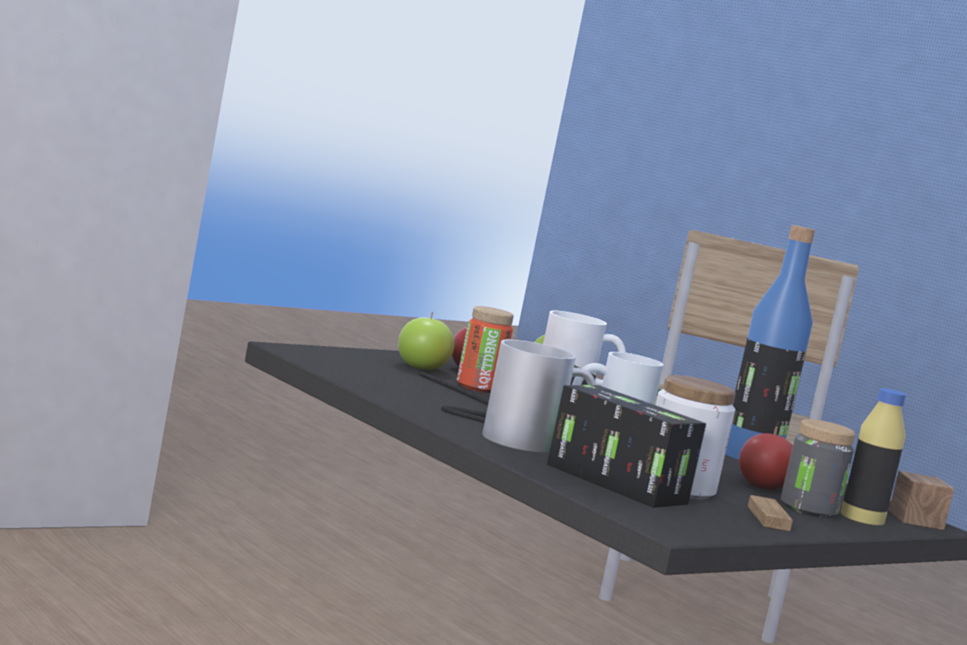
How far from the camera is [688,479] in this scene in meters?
1.799

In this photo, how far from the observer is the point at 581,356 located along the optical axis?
2.278 metres

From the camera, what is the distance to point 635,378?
78.56 inches

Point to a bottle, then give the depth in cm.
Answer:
(774, 350), 208.7 cm

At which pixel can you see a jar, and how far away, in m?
(483, 347), 2.199 m

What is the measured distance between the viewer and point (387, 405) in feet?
6.587

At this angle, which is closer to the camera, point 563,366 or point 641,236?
point 563,366

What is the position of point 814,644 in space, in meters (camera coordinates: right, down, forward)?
(0.761, 0.740, 3.840)

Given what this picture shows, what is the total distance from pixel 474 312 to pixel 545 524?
89.71 inches

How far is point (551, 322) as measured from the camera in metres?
2.292

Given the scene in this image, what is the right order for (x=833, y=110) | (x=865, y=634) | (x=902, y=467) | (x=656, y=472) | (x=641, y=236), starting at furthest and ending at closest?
1. (x=641, y=236)
2. (x=833, y=110)
3. (x=902, y=467)
4. (x=865, y=634)
5. (x=656, y=472)

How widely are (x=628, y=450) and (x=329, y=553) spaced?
6.876 feet

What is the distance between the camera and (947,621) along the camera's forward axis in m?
4.260

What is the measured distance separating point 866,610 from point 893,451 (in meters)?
2.448

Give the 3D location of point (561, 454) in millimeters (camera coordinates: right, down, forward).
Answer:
(87, 146, 1852)

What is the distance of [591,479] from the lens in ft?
5.979

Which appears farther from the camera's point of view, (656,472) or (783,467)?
(783,467)

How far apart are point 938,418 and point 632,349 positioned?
1.612m

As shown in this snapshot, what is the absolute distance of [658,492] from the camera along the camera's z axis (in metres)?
1.764
